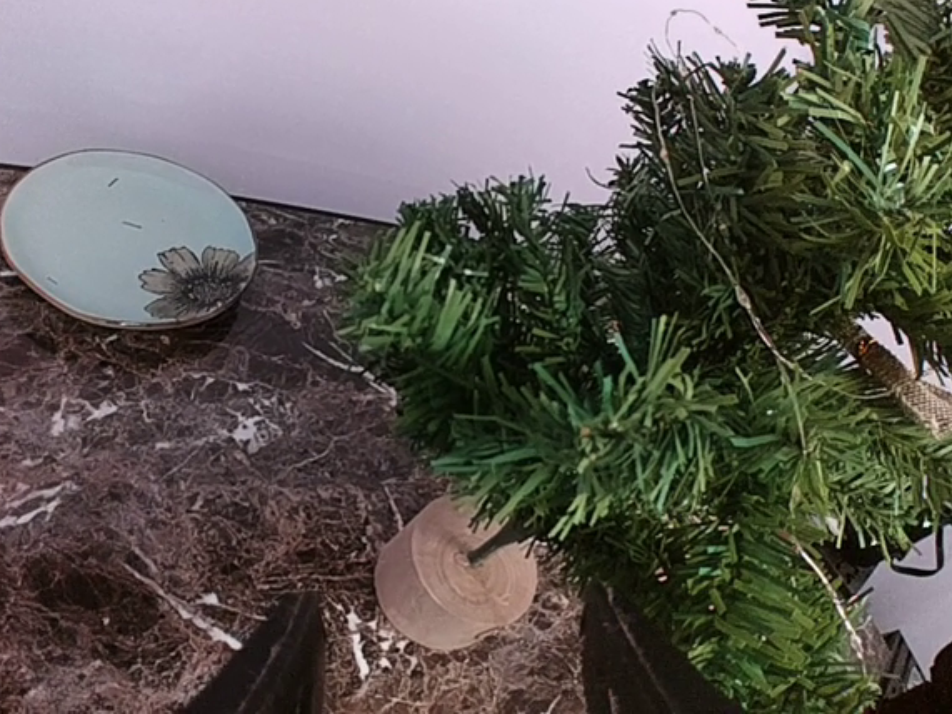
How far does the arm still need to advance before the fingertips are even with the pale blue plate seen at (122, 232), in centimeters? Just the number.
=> 30
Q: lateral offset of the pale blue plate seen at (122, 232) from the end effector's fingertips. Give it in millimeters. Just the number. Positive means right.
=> -240
